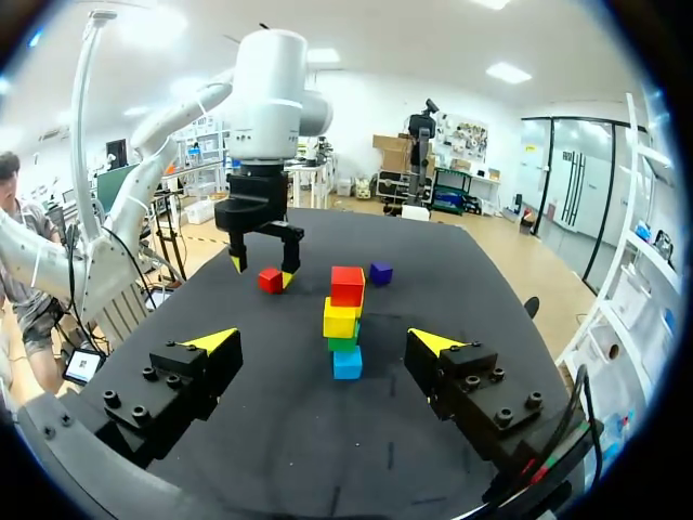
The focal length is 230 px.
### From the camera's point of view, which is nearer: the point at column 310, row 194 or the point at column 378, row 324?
the point at column 378, row 324

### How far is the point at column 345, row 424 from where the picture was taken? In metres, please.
about 0.184 m

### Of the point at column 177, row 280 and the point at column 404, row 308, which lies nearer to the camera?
the point at column 404, row 308

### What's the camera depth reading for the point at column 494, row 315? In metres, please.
about 0.325 m

